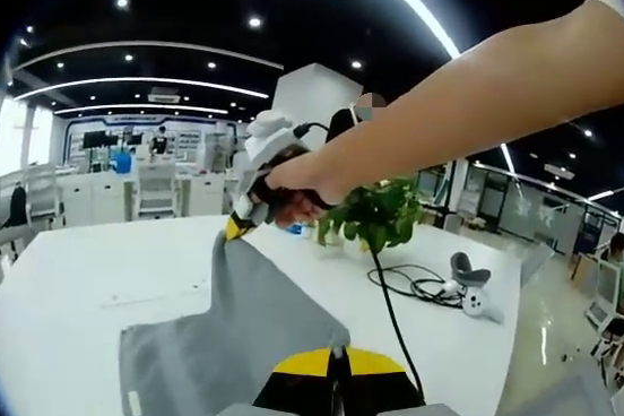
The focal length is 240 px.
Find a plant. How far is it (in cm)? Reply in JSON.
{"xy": [380, 213], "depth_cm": 72.0}
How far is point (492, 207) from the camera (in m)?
5.592
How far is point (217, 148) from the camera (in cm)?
296.0
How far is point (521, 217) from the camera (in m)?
5.060
